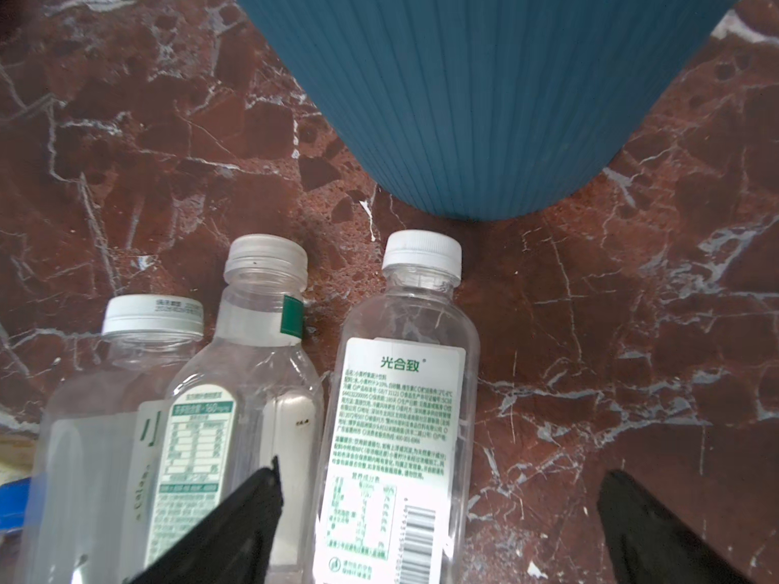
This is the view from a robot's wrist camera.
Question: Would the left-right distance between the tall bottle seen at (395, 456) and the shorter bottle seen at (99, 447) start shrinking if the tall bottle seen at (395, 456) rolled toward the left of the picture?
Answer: yes

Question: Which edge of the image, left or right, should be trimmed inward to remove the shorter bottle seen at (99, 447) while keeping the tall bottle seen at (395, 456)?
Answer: left

